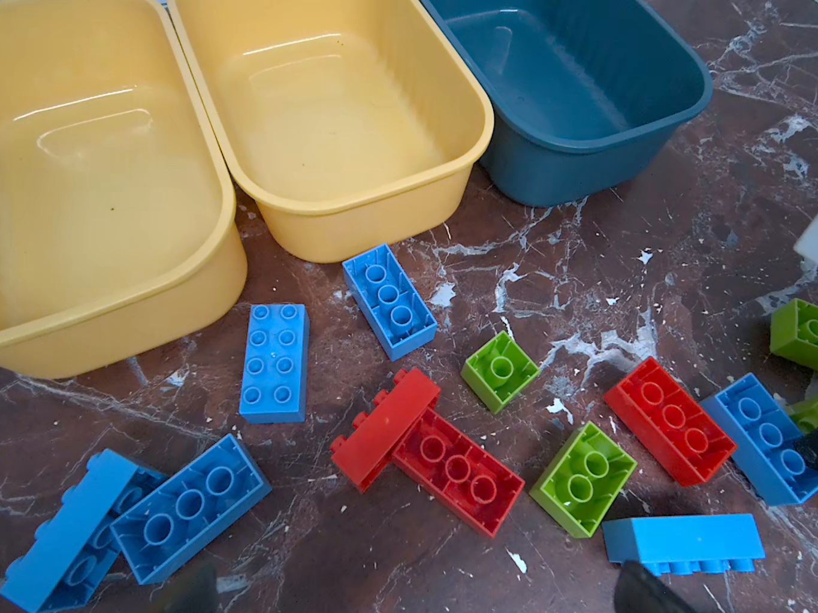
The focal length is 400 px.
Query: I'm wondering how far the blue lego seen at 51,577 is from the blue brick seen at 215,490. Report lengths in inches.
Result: 2.7 in
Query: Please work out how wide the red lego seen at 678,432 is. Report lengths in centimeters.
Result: 3.9 cm
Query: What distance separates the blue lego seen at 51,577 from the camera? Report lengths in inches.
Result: 6.8 in
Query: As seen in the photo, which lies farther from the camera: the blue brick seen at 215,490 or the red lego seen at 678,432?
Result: The red lego
